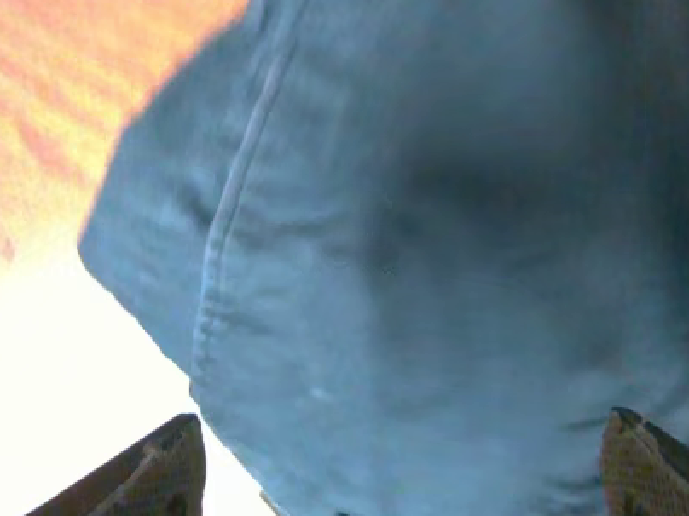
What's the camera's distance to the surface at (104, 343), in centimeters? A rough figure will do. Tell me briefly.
In this image, the depth of the surface at (104, 343) is roughly 22 centimeters.

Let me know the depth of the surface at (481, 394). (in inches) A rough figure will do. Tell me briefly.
Measured from the camera, the surface at (481, 394) is 8 inches away.

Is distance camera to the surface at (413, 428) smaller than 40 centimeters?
yes

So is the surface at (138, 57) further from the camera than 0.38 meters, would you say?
no

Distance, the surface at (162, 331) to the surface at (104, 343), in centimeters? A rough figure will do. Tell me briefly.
The Euclidean distance from the surface at (162, 331) to the surface at (104, 343) measures 2 centimeters.

